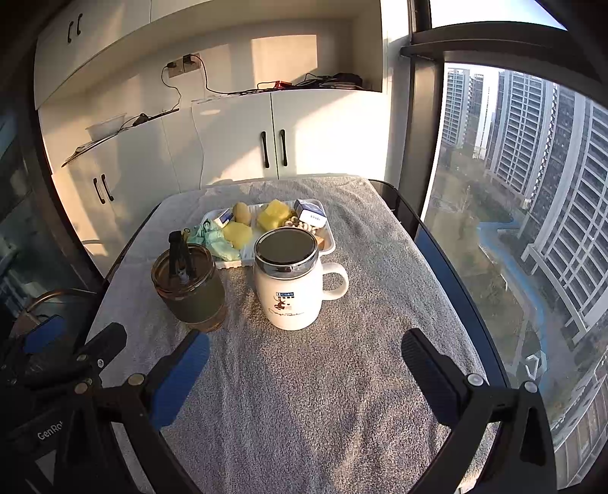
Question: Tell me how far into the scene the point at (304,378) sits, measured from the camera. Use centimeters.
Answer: ~26.6 centimeters.

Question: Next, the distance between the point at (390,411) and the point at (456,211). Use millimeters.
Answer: ~931 millimeters.

